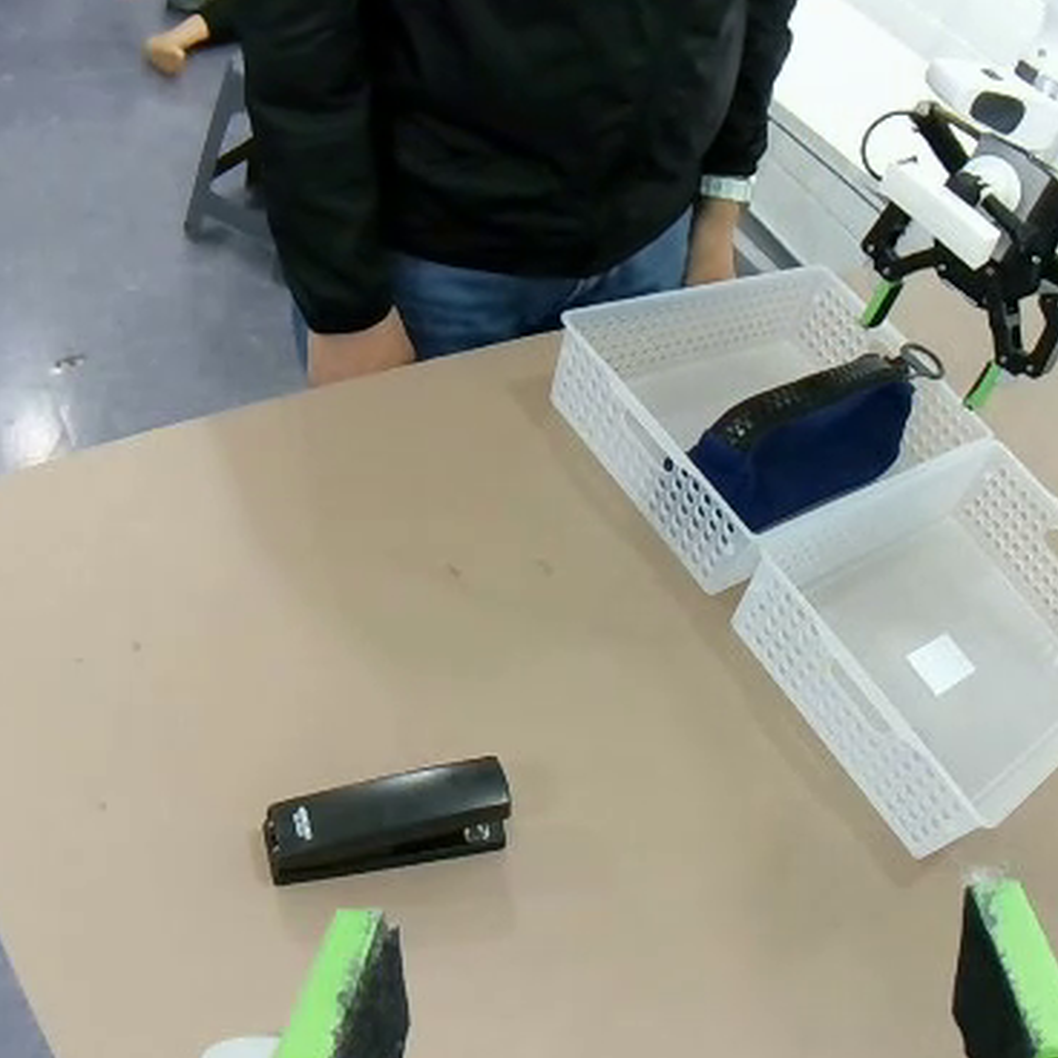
**Work out how long the black stapler is. Answer in cm. Tell me briefly.**
The span of the black stapler along its longest direction is 11.7cm.

**Camera distance of the black stapler (cm)? Tell me briefly.**
Looking through the camera, the black stapler is about 47.0cm away.

